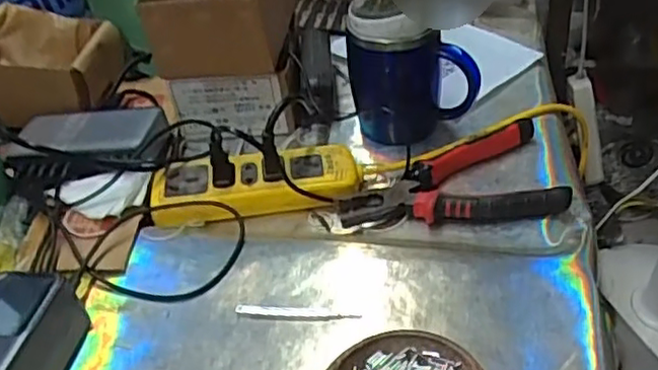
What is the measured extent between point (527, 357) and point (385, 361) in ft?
0.317

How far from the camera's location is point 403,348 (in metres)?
0.439

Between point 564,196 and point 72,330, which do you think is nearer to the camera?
point 72,330

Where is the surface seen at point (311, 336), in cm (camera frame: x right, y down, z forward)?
(-1.1, 10.8, 47.2)

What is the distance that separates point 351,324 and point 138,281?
171mm

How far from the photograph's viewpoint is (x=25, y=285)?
1.568 feet

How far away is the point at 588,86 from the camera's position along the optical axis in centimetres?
103.3

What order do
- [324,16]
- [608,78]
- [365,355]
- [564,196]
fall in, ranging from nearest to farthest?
[365,355]
[564,196]
[324,16]
[608,78]

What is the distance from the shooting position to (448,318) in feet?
1.538

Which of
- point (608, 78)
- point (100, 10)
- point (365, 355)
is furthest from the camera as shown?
point (608, 78)

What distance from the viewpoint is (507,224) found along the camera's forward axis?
0.550 m

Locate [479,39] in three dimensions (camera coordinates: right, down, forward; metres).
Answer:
(0.174, -0.166, 0.767)

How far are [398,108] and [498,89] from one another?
0.477 feet

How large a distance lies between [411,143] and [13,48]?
418mm

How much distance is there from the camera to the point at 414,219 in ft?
1.862

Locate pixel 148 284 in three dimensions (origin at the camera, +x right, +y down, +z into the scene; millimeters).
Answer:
(-135, 77, 524)

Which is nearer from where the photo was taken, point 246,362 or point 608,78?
point 246,362

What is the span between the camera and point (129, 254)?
549mm

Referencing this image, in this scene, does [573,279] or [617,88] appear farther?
[617,88]

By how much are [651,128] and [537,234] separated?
104.6 centimetres

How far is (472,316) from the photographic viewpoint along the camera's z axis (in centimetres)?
46.7

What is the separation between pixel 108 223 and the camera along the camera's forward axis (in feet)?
1.858

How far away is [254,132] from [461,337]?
12.78 inches
